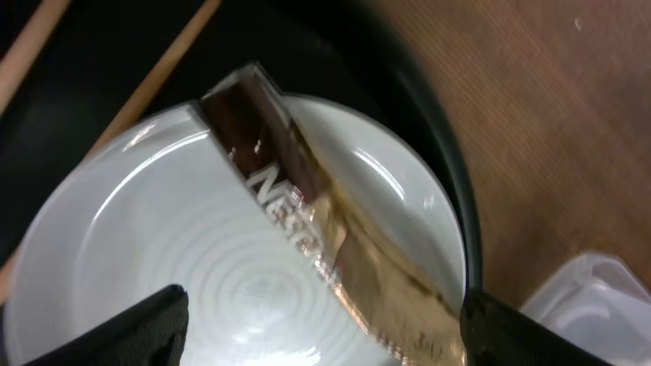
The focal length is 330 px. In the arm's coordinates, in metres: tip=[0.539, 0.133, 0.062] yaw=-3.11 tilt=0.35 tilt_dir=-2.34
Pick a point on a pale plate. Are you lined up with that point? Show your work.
Pale plate: at (150, 223)
Where the gripper would land: (289, 234)
Error right in the picture ≈ -0.058 m
Error up in the picture ≈ 0.010 m
Picture right, in the arm's axes = (cos(yaw), sin(yaw)) = (cos(-3.11), sin(-3.11)) = (-1.000, -0.032)
Picture up, in the arm's axes = (-sin(yaw), cos(yaw)) = (0.032, -1.000)
Move = error right × picture right + error up × picture up = -0.058 × (-1.000, -0.032) + 0.010 × (0.032, -1.000) = (0.058, -0.008) m
New position = tip + move = (0.539, 0.133) + (0.058, -0.008) = (0.597, 0.125) m
Length of the move = √(0.058² + (-0.008)²) = 0.059 m
Lined up (within 0.02 m)? 0.059 ≥ 0.02, so no
